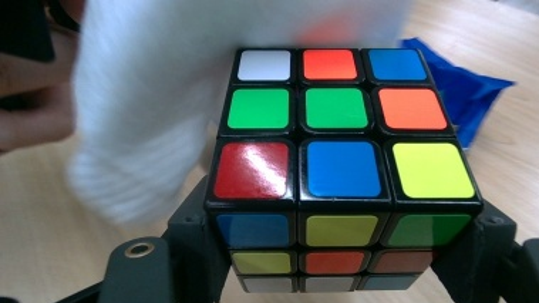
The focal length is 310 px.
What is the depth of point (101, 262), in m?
0.171
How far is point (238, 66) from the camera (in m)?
0.090
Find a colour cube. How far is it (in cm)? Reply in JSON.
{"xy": [342, 197], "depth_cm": 6.7}
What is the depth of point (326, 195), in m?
0.067
